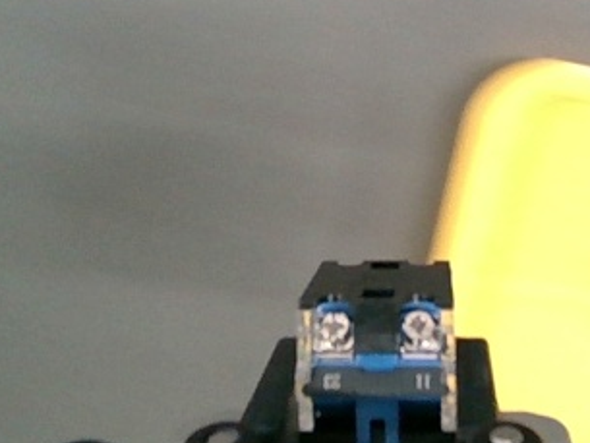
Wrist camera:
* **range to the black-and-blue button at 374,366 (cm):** 13.9
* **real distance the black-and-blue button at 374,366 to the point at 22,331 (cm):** 35.4
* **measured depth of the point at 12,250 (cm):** 43.0
